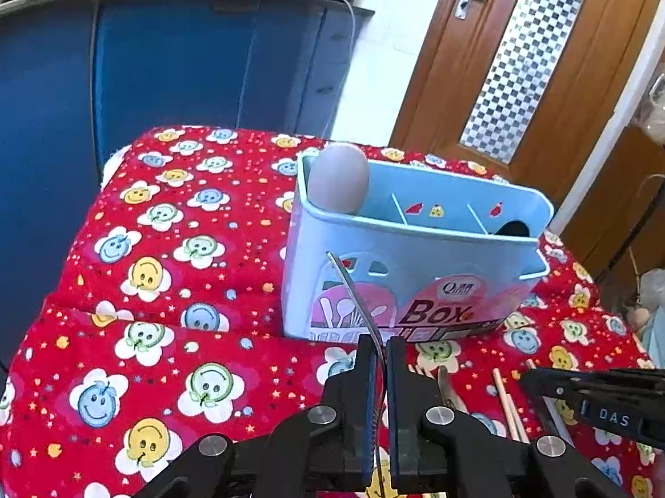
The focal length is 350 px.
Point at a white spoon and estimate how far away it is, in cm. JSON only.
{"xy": [339, 175], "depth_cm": 14.8}
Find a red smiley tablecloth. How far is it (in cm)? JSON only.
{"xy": [153, 263], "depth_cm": 22.7}
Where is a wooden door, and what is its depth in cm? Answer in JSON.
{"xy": [530, 35], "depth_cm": 117.1}
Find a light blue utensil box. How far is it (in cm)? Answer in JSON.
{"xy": [416, 257], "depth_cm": 19.0}
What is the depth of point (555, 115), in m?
1.315
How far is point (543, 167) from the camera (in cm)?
145.6
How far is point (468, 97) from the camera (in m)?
1.397
